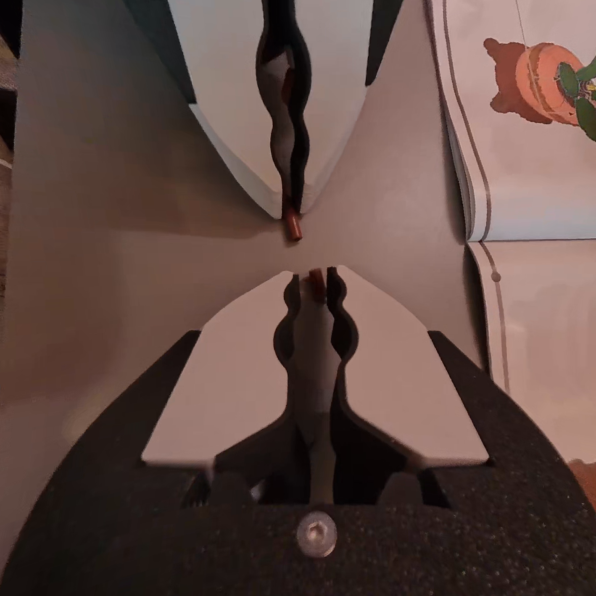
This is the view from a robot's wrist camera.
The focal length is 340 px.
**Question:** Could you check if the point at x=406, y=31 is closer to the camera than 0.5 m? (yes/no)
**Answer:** yes

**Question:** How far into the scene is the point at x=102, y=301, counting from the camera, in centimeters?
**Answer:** 14.6 cm

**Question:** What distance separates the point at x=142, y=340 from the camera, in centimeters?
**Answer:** 14.4 cm

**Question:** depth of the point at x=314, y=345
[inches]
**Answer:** 5.9 in

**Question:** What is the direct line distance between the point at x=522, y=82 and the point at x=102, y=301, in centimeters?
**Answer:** 24.6 cm

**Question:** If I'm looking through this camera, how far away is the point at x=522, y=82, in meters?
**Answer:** 0.186 m

